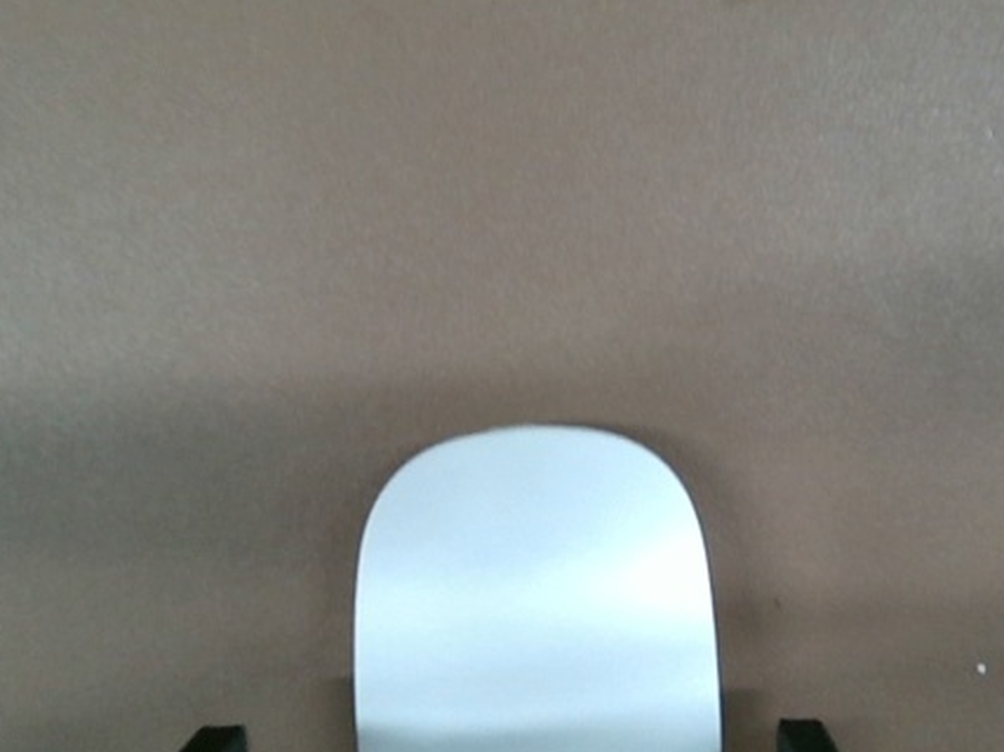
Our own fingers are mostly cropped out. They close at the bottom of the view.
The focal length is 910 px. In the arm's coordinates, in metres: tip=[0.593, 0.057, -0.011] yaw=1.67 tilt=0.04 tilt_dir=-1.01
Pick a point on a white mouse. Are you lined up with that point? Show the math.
White mouse: pixel (539, 696)
Spot straight below the gripper: (516, 742)
Gap right in the image: about 0.005 m
Gap up in the image: about 0.015 m
Image right, in the arm's axes = (cos(yaw), sin(yaw)) = (cos(1.67), sin(1.67)) = (-0.099, 0.995)
Image up, in the arm's axes = (-sin(yaw), cos(yaw)) = (-0.995, -0.099)
Move = gap right * image right + gap up * image up = 0.005 * (-0.099, 0.995) + 0.015 * (-0.995, -0.099) = (-0.015, 0.003) m
Target = tip + move = (0.593, 0.057) + (-0.015, 0.003) = (0.578, 0.060) m
Length of the move = sqrt((-0.015)^2 + 0.003^2) = 0.015 m
Lined up (within 0.02 m)? 0.015 < 0.02, so yes
